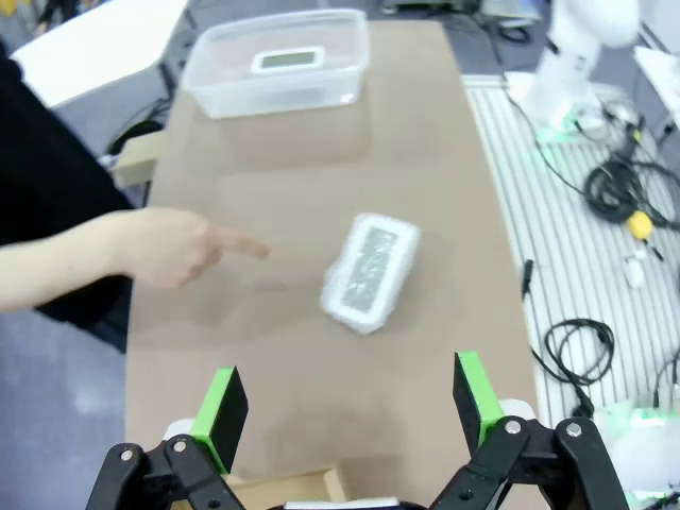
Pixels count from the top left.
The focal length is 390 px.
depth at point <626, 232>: 681 mm
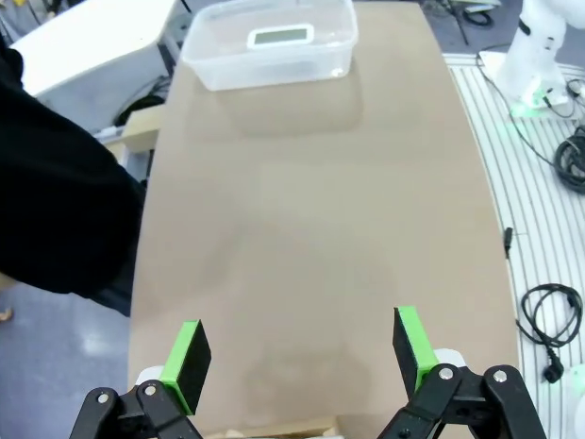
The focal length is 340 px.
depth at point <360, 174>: 542 mm
